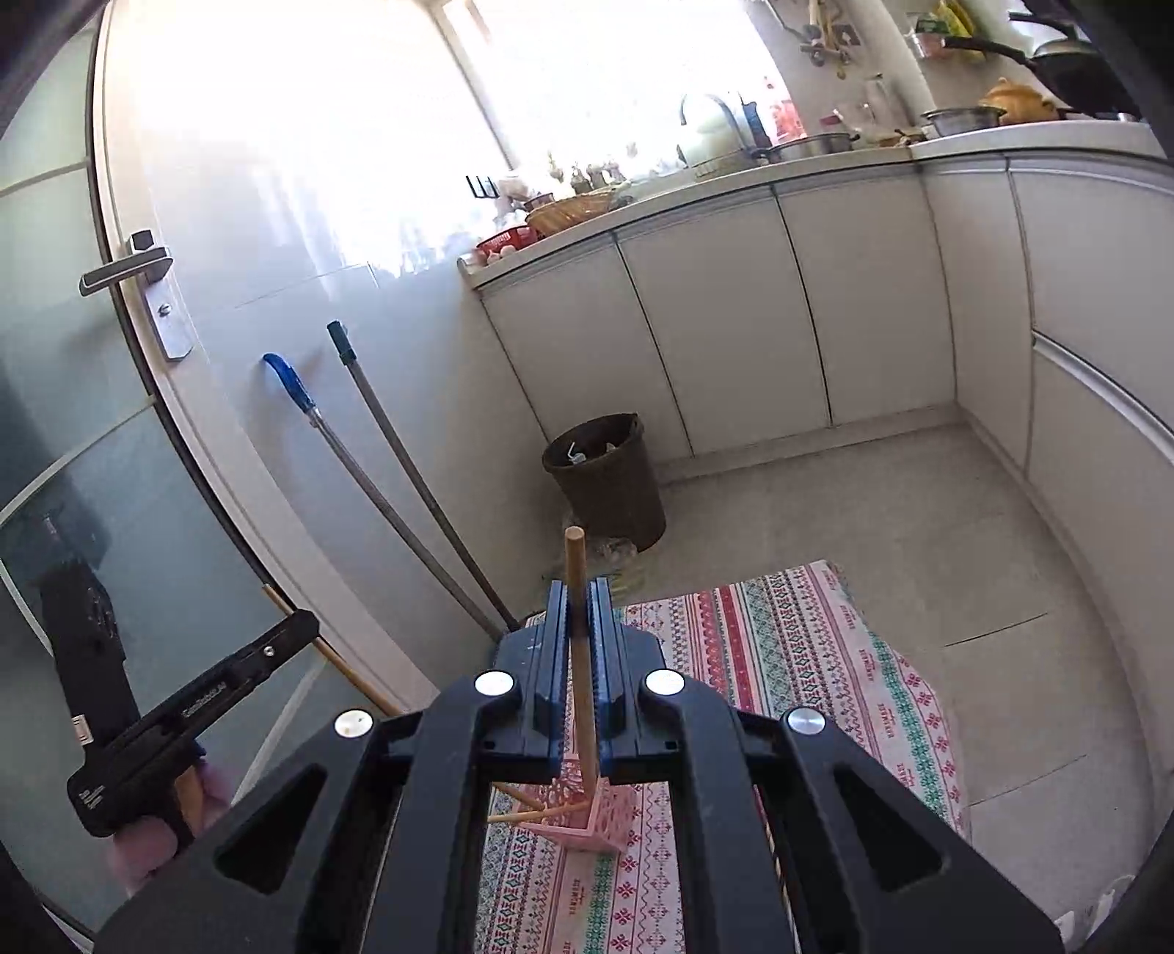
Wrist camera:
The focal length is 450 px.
distance camera the basket @ (x=577, y=210)
In cm, please. Answer in a sentence. I'd estimate 103.8 centimeters.
Give the depth of the dark waste bin @ (x=613, y=494) relative to the camera. In cm, please. Answer in a sentence. I'd say 104.6 centimeters.
width check, the dark waste bin @ (x=613, y=494) vs 40 centimeters: is it wider no
